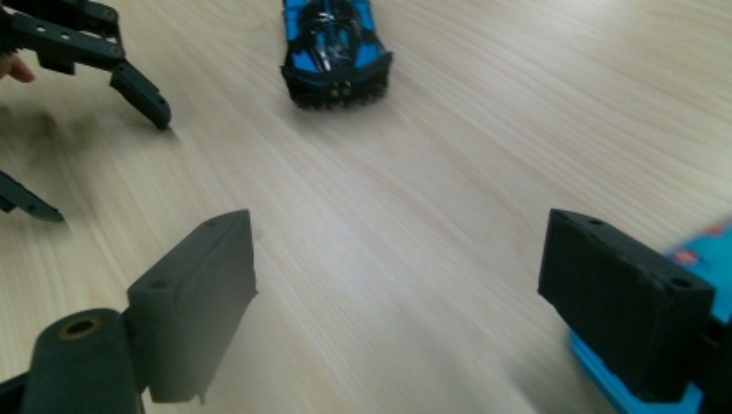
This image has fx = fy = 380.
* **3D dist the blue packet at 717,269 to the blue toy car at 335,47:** 21cm.
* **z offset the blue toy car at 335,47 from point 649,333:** 17cm.
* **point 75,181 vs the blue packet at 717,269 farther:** Point 75,181.
